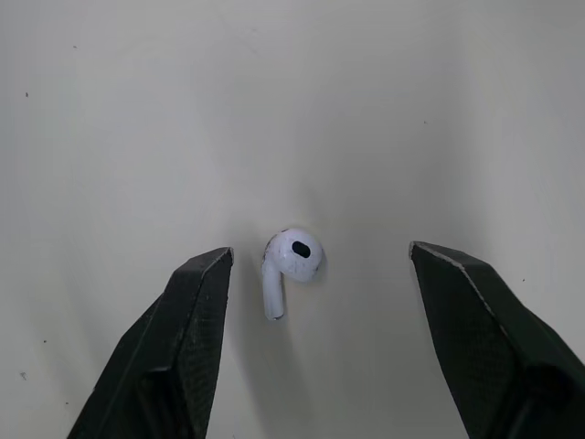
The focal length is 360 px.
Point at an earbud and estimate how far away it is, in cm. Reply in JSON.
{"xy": [293, 253], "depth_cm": 10.1}
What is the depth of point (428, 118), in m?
0.104
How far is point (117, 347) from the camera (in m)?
0.063
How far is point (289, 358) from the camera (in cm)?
11.2
